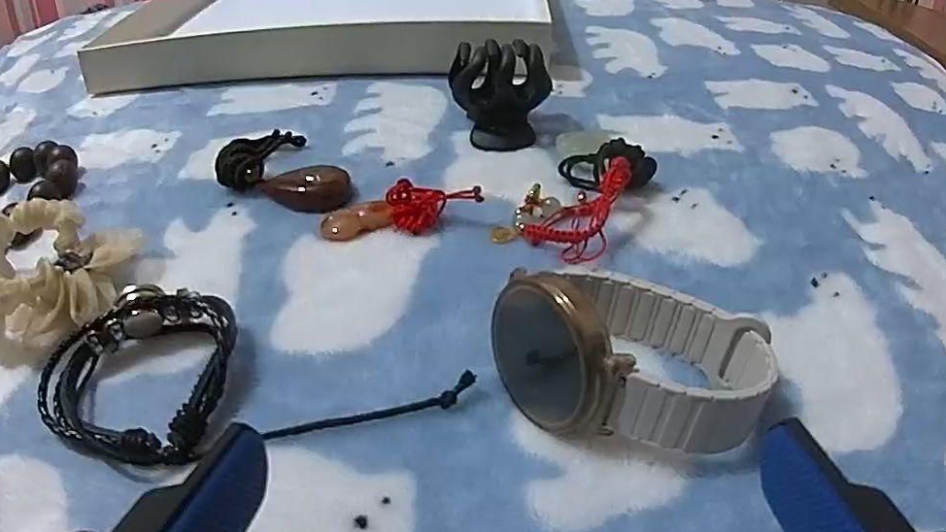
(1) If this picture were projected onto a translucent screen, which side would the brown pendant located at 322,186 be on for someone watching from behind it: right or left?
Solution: right
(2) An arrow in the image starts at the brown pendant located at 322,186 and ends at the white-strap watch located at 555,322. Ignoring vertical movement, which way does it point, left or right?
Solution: right
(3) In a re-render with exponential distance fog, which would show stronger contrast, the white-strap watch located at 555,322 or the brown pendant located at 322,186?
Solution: the white-strap watch
